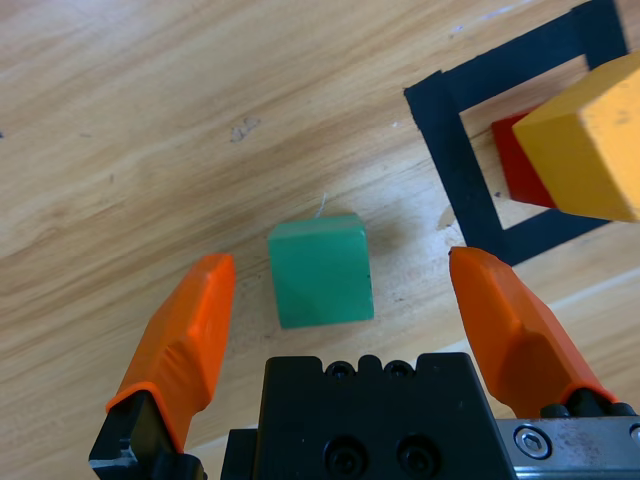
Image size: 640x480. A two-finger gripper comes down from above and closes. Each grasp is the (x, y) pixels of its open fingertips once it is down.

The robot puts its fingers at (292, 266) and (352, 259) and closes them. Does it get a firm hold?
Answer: No

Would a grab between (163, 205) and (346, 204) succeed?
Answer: No

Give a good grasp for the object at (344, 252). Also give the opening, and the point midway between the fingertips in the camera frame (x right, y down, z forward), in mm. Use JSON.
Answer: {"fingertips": [[258, 270], [387, 254]], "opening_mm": 63, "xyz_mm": [2, 10, 191]}

